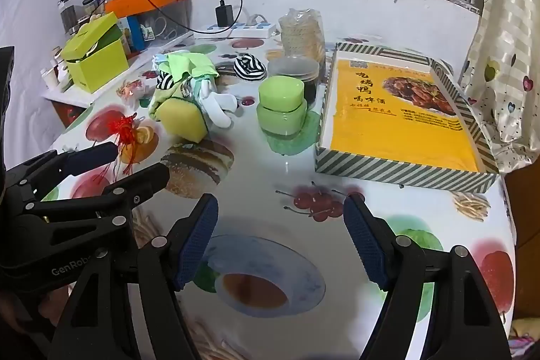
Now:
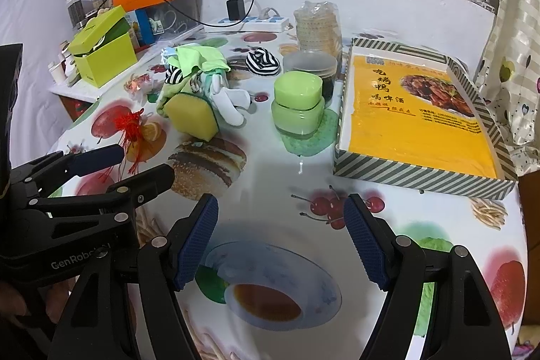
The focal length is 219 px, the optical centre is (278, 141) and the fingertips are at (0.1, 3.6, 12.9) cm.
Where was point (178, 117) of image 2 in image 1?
[169, 121]
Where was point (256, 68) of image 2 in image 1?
[243, 73]
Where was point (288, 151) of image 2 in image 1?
[273, 151]
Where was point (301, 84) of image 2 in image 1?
[285, 88]
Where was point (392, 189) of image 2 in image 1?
[373, 184]
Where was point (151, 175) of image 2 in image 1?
[146, 176]
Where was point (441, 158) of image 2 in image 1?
[422, 154]
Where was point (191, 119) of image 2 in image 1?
[181, 123]
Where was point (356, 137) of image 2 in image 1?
[337, 136]
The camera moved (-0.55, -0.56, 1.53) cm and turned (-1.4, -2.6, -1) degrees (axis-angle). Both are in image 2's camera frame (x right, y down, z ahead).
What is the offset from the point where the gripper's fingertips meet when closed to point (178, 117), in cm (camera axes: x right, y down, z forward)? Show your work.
Same point in image 1: (169, 121)
Lens distortion: small
Without the rotation = (169, 121) rotated by (1.4, 2.6, 1) degrees = (181, 114)
Parallax in x = 181 - 178 = 3 px, too small to triangulate
Depth ≈ 23.6 cm
Right of the camera ≈ -11.7 cm
Down from the camera ≈ -2.8 cm
Offset = (right, down, depth) - fingertips = (-11.7, -2.8, 23.6) - (0.1, 3.6, 12.9) = (-11.8, -6.4, 10.7) cm
Is that point where the fingertips would close? no
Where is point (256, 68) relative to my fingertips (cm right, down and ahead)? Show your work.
Same point in image 1: (243, 73)
Lens distortion: small
Without the rotation = (243, 73) rotated by (1.4, 2.6, 1) degrees = (254, 67)
Parallax in x = 254 - 256 = -2 px, too small to triangulate
Depth ≈ 33.9 cm
Right of the camera ≈ -3.6 cm
Down from the camera ≈ -11.9 cm
Offset = (right, down, depth) - fingertips = (-3.6, -11.9, 33.9) - (0.1, 3.6, 12.9) = (-3.7, -15.5, 21.0) cm
Is that point where the fingertips would close? no
